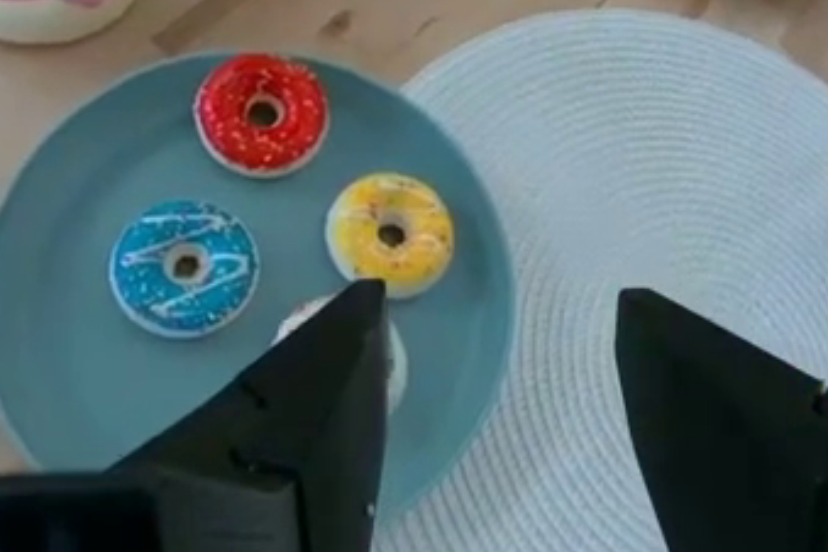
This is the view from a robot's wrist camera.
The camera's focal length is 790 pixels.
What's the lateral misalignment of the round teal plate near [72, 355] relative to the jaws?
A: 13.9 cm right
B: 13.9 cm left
B

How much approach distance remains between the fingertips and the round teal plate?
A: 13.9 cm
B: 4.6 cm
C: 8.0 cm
A

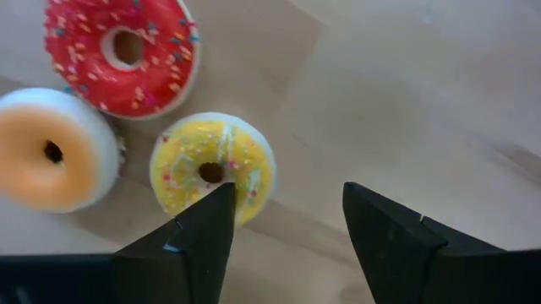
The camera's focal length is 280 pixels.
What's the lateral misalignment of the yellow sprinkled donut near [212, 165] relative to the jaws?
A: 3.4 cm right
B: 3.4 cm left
B

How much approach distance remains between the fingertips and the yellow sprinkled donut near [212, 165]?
0.7 cm.

